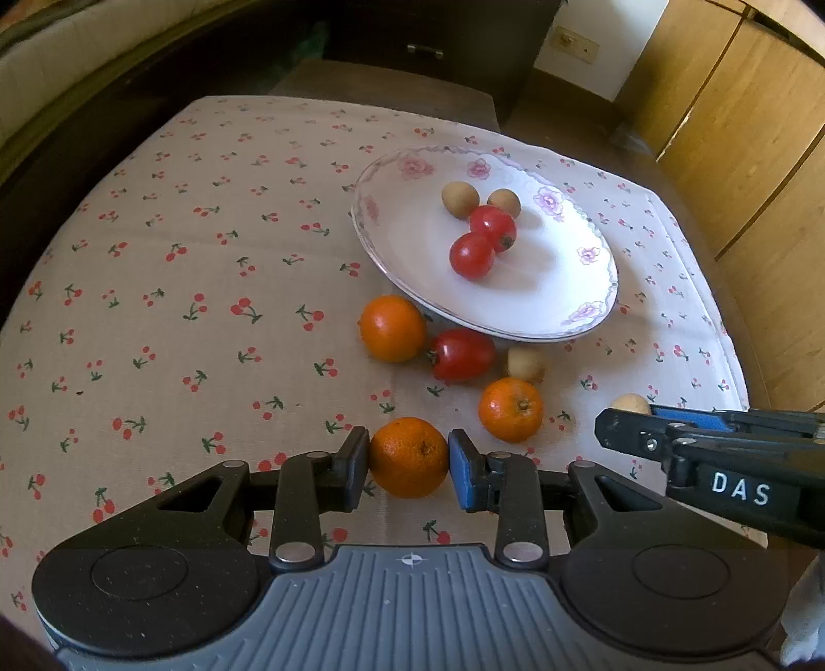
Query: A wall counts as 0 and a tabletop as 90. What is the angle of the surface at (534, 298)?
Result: Approx. 82°
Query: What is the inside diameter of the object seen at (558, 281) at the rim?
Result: Approx. 175 mm
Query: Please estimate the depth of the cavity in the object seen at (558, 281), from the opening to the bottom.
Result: Approx. 29 mm
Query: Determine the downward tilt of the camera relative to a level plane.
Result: Approx. 54°
